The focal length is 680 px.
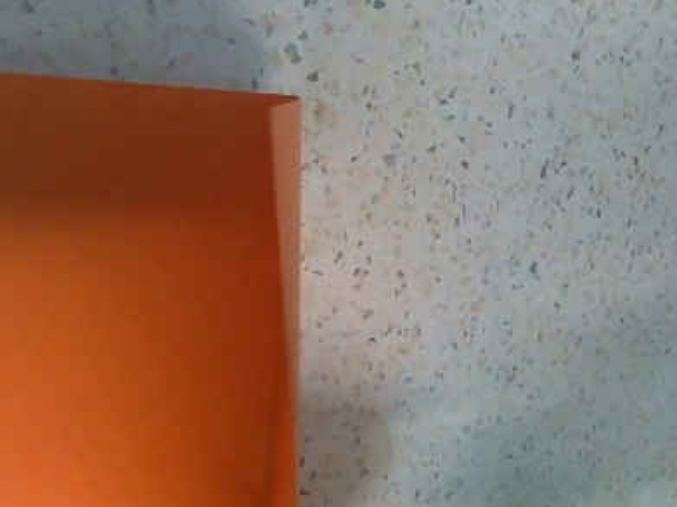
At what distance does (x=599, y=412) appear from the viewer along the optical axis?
268mm

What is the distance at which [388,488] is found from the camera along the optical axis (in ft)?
0.689

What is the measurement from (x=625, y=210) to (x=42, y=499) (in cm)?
21.3

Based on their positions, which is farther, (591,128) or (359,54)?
(591,128)

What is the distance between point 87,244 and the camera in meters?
0.139

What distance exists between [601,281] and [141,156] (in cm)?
17.9

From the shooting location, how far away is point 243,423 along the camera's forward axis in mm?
163

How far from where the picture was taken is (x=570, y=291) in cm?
24.2

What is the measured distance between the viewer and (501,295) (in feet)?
0.729

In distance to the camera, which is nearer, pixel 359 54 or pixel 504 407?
pixel 359 54

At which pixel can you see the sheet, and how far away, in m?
[51, 320], 0.137 m

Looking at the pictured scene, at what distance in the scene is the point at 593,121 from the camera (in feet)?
0.760

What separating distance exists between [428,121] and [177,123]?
7.7cm

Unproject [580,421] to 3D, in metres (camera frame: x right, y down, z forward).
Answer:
(0.093, 0.065, 0.261)

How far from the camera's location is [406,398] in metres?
0.207

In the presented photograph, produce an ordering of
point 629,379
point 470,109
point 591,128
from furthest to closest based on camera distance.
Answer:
point 629,379, point 591,128, point 470,109

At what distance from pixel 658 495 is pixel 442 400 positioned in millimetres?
158

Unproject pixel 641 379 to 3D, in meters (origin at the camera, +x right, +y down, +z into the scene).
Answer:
(0.123, 0.052, 0.280)
